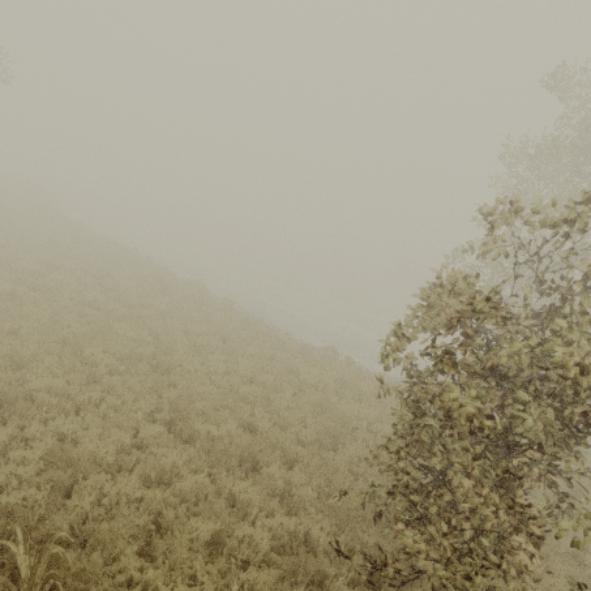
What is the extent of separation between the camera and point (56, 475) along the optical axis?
5812 mm

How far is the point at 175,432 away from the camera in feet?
28.3

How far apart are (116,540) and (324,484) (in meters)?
4.17

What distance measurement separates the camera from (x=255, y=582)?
17.7 feet

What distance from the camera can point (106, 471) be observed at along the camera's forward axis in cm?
689

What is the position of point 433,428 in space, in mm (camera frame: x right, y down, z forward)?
(1818, 1795, 5655)

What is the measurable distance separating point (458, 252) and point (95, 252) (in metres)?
16.0

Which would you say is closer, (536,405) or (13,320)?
(536,405)

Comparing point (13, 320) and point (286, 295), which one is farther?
point (286, 295)

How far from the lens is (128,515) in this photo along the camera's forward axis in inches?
238

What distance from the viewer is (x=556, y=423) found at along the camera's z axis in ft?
16.0

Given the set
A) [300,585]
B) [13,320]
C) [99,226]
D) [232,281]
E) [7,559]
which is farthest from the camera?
[99,226]

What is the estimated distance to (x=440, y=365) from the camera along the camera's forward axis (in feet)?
14.8

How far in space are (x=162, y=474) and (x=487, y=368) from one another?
5596 millimetres

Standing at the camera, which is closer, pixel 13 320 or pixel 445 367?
pixel 445 367

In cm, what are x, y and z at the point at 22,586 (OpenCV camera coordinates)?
(-308, 328, 410)

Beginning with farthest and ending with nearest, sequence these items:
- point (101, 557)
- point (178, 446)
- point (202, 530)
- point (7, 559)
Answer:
point (178, 446)
point (202, 530)
point (101, 557)
point (7, 559)

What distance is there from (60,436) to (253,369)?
6.11 m

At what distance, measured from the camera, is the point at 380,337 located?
23280mm
